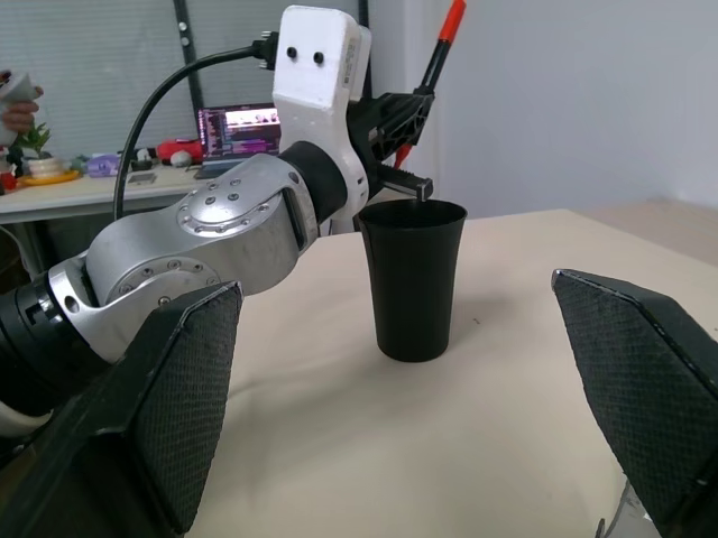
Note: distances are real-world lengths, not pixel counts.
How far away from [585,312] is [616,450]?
2.6 cm

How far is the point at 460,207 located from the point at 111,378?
0.291 metres

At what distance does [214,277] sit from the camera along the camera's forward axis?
0.669 ft

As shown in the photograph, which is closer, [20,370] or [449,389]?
[20,370]

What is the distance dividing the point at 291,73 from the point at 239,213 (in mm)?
80

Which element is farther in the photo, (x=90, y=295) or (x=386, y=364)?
(x=386, y=364)

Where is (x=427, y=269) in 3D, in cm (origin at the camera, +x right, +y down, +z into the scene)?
(5.1, 0.1, 30.6)

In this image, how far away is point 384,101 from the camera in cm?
27.0

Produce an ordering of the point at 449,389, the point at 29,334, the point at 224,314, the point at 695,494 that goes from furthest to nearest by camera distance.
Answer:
the point at 449,389 > the point at 29,334 > the point at 224,314 > the point at 695,494

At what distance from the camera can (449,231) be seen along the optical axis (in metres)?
0.299

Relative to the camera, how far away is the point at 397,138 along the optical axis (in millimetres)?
287

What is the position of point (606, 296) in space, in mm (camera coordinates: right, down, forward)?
(46, 5, 81)

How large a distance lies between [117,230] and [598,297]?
0.636 ft

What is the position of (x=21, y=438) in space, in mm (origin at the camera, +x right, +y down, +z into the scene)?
(-148, 76, 196)

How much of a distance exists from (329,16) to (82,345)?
0.605 ft

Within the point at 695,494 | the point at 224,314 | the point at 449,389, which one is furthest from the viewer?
the point at 449,389

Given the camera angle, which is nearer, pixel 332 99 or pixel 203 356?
pixel 203 356

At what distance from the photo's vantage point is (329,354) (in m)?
0.349

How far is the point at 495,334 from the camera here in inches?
14.09

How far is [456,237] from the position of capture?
311 mm

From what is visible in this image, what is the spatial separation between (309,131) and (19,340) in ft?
0.541

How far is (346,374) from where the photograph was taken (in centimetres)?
32.4

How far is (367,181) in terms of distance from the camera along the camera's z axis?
25.3cm
